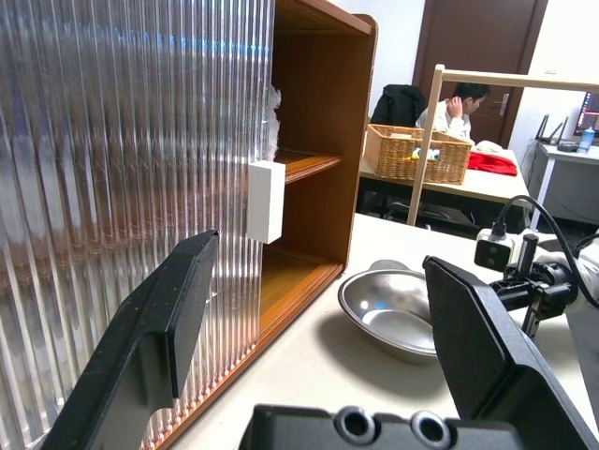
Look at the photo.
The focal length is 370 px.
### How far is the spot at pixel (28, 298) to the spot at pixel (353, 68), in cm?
37.6 cm.

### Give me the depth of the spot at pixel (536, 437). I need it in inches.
2.6 in.

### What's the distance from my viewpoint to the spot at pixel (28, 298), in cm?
14.7 cm.

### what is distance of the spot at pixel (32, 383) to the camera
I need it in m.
0.156 m.

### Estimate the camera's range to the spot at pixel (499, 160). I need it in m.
1.248 m.

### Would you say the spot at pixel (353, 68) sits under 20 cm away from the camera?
No.

